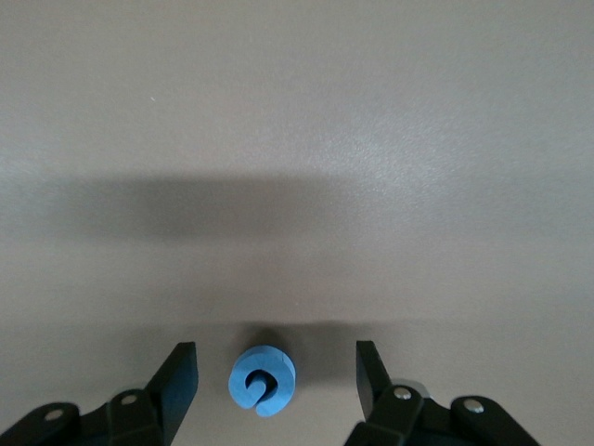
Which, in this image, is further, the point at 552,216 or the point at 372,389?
the point at 552,216

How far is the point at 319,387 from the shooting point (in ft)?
0.59

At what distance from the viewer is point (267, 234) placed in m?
0.17

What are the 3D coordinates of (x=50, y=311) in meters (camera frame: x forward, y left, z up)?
(0.174, 0.122, -0.043)

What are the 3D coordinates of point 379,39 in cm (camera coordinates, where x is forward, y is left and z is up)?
(16.3, -3.6, 8.4)

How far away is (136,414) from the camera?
102 millimetres

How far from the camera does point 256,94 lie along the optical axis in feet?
0.54

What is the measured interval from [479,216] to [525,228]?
2.4cm

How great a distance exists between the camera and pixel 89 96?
0.16m

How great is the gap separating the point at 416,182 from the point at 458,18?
0.08 m

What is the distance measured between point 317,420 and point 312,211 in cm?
10.6

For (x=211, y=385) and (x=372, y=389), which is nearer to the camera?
(x=372, y=389)

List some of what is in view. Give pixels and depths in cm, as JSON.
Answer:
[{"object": "round blue letter", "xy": [263, 380], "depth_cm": 17.3}]

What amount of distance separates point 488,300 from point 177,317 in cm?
15.3

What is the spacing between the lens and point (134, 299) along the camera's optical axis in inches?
6.85

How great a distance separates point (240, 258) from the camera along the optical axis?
0.17m

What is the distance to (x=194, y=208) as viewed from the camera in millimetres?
170

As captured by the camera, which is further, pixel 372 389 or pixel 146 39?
pixel 146 39
